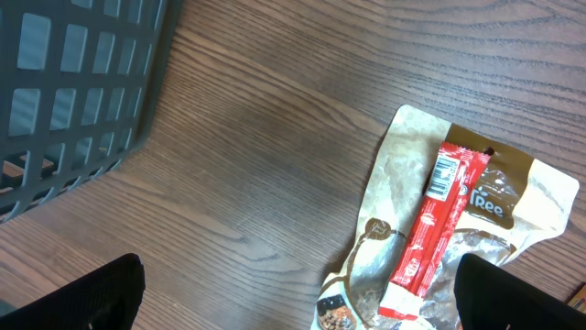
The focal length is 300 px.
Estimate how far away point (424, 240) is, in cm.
23.4
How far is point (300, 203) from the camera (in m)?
0.288
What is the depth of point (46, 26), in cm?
14.6
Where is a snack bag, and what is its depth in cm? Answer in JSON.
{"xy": [515, 214], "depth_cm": 22.8}
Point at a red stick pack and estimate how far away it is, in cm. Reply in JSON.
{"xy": [461, 163], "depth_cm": 21.5}
